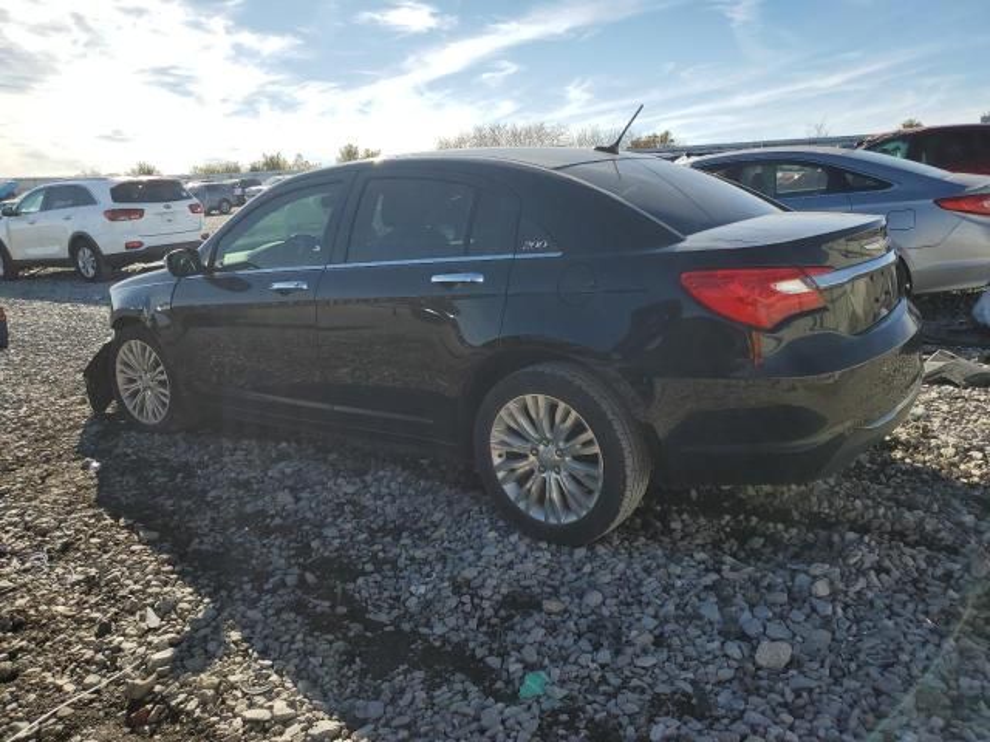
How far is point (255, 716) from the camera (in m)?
2.479
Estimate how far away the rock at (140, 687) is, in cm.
262.3
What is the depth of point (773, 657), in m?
2.557
